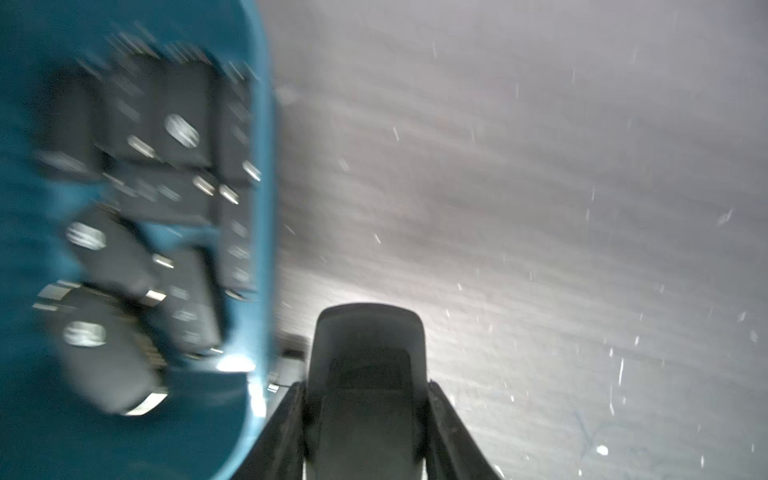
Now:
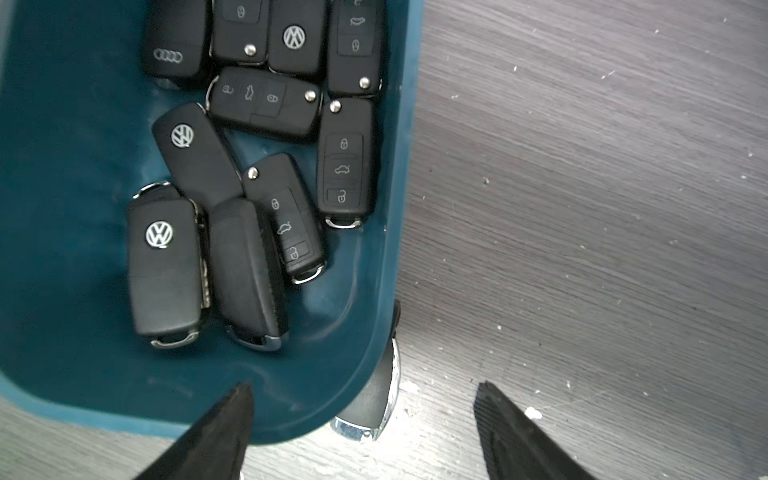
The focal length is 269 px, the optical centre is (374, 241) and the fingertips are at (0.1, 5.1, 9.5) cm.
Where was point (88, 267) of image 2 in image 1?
[24, 366]
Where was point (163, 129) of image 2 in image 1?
[70, 231]
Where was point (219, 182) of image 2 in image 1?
[136, 274]
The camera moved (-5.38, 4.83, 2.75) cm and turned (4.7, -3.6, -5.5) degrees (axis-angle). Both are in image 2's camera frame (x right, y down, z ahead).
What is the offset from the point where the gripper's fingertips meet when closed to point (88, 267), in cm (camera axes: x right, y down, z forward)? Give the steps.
Same point in image 1: (24, 366)
Lens distortion: small
Corrected for the turn = (24, 366) rotated by (-4.7, 3.6, 5.5) degrees = (45, 350)
Disparity in y = 350 - 267 = 83 px
Pixels from centre = 350 - 241 = 109 px
Depth = (focal length × move down - pixels from centre × move ahead) / disparity = (269 × 4.83 - 109 × 2.75) / 83 = (1299.27 - 299.75) / 83 = 999.52 / 83 = 12.0 cm
Right of the camera = (x - centre x) × depth / focal length = (88 - 374) × 12.0 / 269 = -12.8 cm
Down from the camera = (y - centre y) × depth / focal length = (267 - 241) × 12.0 / 269 = 1.2 cm
From the fingertips = (right, down, depth) - fingertips = (-12.8, 1.2, 12.0) - (0.1, 5.1, 9.5) = (-12.9, -3.9, 2.5) cm
Would closing now pinch that exact spot? no
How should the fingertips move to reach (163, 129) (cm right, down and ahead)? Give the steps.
Same point in image 1: (70, 231)
Lens distortion: small
Corrected for the turn = (70, 231) rotated by (-4.7, 3.6, 5.5) degrees = (108, 227)
Disparity in y = 227 - 129 = 98 px
Pixels from centre = 227 - 241 = -14 px
Depth = (focal length × move down - pixels from centre × move ahead) / disparity = (269 × 4.83 - (-14) × 2.75) / 98 = (1299.27 - (-38.5)) / 98 = 1337.77 / 98 = 13.7 cm
Right of the camera ≈ -10.7 cm
Down from the camera ≈ -5.3 cm
From the fingertips = (right, down, depth) - fingertips = (-10.7, -5.3, 13.7) - (0.1, 5.1, 9.5) = (-10.8, -10.4, 4.2) cm
Would closing now pinch that exact spot? no
